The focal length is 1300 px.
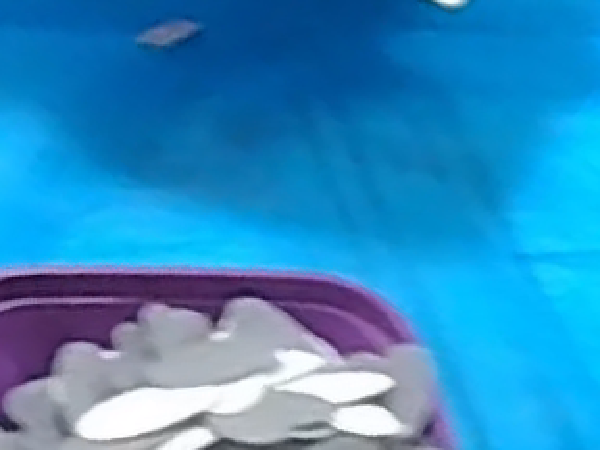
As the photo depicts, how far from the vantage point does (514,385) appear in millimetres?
528

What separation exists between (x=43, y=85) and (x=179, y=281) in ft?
0.61

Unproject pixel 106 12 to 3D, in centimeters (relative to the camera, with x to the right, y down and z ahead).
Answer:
(-10.6, -11.6, 70.8)

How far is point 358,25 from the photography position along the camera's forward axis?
732mm

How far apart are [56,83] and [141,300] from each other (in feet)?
0.64

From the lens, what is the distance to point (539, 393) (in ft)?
1.72

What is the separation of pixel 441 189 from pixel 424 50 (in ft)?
0.39

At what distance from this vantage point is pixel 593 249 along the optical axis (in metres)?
0.61

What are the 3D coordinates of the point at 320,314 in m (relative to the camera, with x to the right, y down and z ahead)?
(0.008, 0.035, 0.502)

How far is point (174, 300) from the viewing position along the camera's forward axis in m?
0.49

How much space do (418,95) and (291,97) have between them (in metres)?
0.07

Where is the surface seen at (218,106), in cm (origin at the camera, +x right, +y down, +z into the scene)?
(-4.1, -6.0, 65.6)

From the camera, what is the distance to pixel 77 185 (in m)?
0.59

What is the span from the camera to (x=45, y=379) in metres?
0.47

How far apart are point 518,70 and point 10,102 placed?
0.28 metres

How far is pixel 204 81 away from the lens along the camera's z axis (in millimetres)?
671

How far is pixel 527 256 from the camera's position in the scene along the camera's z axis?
1.970ft

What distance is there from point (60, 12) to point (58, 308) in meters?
0.27
